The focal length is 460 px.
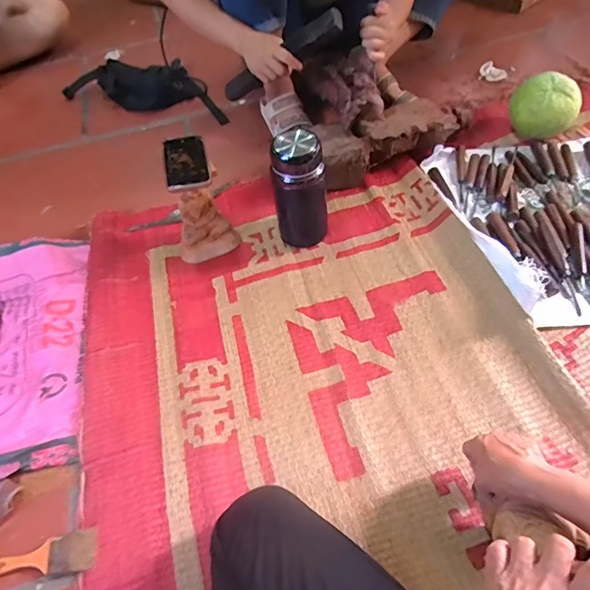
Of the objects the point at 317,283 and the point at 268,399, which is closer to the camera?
the point at 268,399

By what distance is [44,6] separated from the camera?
4.377ft

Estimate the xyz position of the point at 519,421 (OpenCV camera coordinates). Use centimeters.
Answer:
(32.2, 18.1, 66.5)

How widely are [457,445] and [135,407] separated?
0.48 metres

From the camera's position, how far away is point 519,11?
4.340 feet

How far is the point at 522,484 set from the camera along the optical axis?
0.48 metres

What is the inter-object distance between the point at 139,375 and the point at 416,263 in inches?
20.52

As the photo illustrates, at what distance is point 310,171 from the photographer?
30.97 inches

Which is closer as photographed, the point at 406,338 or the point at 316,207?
the point at 406,338

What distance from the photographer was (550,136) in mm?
992

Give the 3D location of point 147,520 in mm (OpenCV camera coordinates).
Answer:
(-200, 307, 630)

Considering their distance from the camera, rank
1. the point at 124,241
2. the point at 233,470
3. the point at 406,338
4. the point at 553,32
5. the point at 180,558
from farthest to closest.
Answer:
the point at 553,32 > the point at 124,241 > the point at 406,338 > the point at 233,470 > the point at 180,558

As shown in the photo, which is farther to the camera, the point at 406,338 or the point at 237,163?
the point at 237,163

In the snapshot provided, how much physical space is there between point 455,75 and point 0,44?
1.26 meters

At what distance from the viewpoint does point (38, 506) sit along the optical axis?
0.65m

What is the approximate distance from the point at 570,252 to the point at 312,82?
69.7 centimetres

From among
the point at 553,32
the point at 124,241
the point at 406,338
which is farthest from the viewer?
the point at 553,32

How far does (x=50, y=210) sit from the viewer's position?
3.308 feet

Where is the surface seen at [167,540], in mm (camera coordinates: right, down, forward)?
(-170, 327, 615)

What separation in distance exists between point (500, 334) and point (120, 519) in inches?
24.61

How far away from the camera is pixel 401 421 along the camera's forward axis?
67.9 cm

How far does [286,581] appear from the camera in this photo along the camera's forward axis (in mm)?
461

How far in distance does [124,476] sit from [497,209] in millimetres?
805
